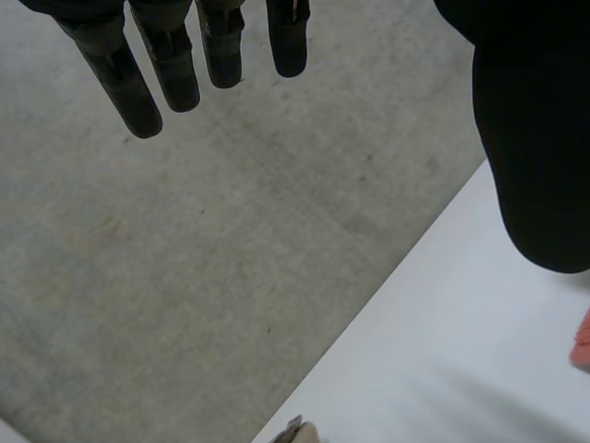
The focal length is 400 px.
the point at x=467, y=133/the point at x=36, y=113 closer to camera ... point at x=36, y=113
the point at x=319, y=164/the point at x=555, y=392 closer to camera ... point at x=555, y=392
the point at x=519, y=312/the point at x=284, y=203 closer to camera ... point at x=519, y=312
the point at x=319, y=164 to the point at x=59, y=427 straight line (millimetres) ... 597
